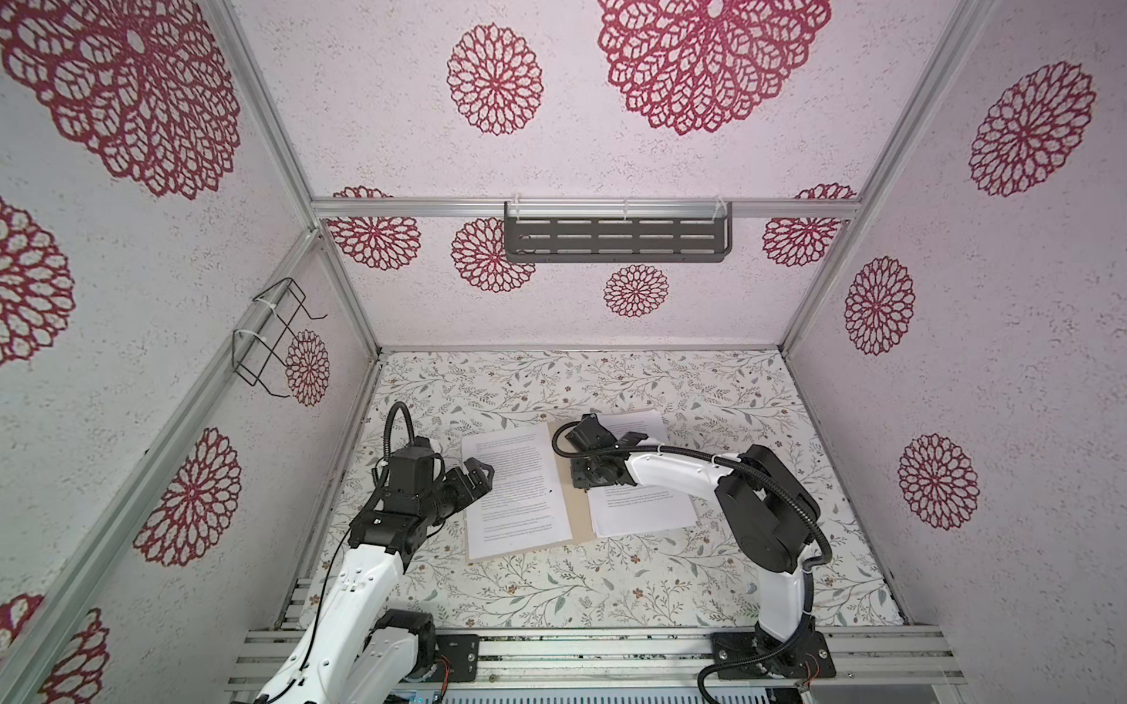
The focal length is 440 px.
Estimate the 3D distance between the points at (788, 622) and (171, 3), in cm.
124.4
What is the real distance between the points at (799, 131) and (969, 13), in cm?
26.2
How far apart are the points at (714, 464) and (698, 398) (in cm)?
58.6
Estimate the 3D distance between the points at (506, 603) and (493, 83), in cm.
95.2
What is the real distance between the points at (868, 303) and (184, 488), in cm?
132.4
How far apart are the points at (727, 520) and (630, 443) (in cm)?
20.9
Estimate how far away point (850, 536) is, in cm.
89.7
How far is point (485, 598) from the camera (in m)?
0.820
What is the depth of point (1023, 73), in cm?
64.1
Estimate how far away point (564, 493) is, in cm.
94.5
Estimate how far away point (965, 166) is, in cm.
72.6
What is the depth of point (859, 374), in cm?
99.1
